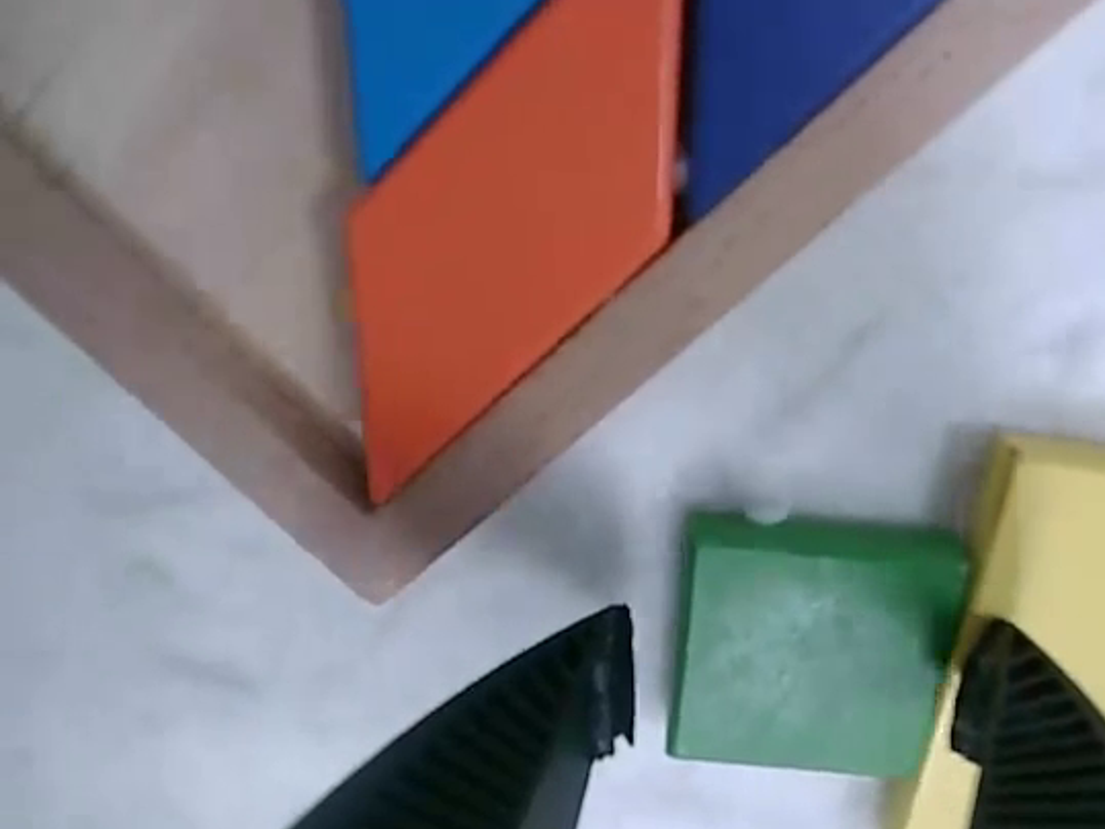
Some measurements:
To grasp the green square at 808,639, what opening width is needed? 3.6 centimetres
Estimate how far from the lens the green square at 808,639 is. 12.2 centimetres
